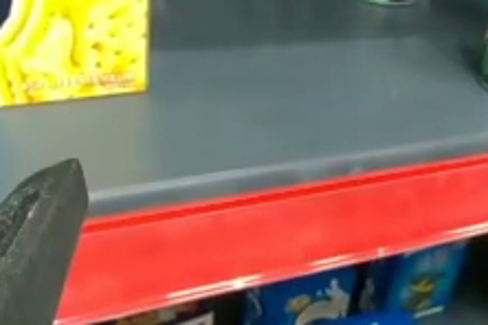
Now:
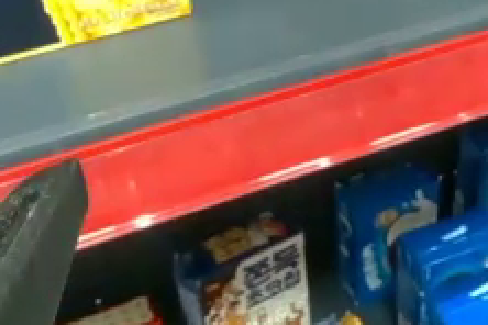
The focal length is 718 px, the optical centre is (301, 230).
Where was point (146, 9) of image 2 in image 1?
[98, 80]
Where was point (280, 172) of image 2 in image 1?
[217, 284]
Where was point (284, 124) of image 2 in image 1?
[236, 232]
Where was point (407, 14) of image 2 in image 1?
[371, 131]
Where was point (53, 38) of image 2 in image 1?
out of view
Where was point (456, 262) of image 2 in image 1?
out of view
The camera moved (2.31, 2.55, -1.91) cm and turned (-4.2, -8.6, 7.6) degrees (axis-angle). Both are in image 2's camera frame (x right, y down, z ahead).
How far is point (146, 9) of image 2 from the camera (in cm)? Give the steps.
Match in image 1: (98, 80)
Lens distortion: small
With the camera's turn undone = (98, 80) rotated by (4.2, 8.6, -7.6) degrees = (187, 51)
Disparity in y = 51 − 9 = 42 px
Pixels from centre = 51 − 230 = -179 px
Depth = (focal length × move down − pixels from centre × move ahead) / disparity = (718 × 2.55 − (-179) × (-1.91)) / 42 = (1830.9 − 341.89) / 42 = 1489.01 / 42 = 35.5 cm
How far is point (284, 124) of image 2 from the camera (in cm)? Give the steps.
Match in image 1: (236, 232)
Lens distortion: small
With the camera's turn undone = (236, 232) rotated by (4.2, 8.6, -7.6) degrees = (341, 181)
Disparity in x = 341 − 284 = 57 px
Pixels from centre = 341 − 301 = 40 px
Depth = (focal length × move right − pixels from centre × move ahead) / disparity = (718 × 2.31 − 40 × (-1.91)) / 57 = (1658.58 − (-76.4)) / 57 = 1734.98 / 57 = 30.4 cm
